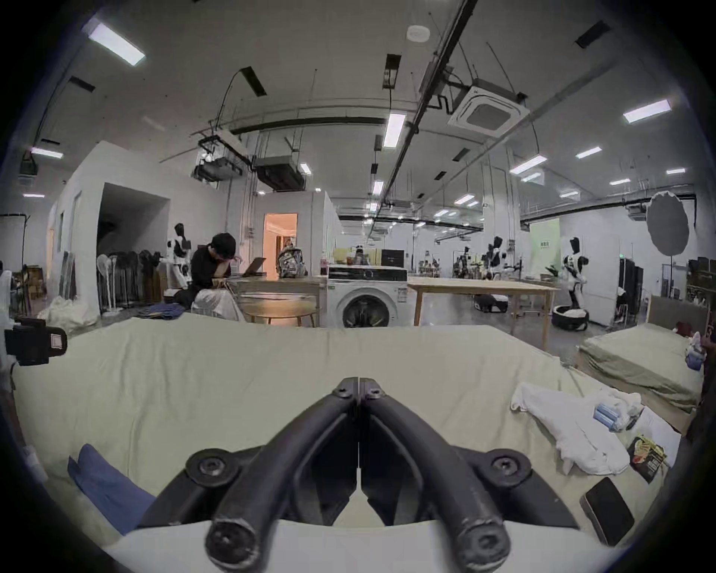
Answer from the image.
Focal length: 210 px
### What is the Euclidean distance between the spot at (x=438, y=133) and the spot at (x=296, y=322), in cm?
705.9 centimeters

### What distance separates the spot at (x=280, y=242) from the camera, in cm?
704.0 centimeters

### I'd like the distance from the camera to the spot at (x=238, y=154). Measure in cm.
421.8 centimeters

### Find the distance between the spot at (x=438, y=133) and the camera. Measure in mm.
5334 millimeters

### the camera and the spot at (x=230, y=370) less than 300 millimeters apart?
no

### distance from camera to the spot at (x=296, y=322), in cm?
167.2 centimeters

